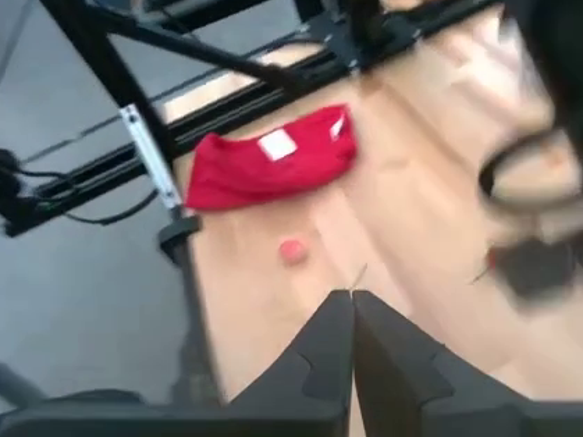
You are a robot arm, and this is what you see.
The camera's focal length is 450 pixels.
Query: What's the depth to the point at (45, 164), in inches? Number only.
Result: 104.5
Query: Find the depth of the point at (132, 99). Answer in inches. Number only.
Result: 24.9
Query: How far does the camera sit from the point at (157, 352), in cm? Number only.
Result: 149.1
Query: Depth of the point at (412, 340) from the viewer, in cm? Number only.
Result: 7.7
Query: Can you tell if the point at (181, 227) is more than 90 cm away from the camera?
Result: no
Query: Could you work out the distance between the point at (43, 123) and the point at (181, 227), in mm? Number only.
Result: 2887
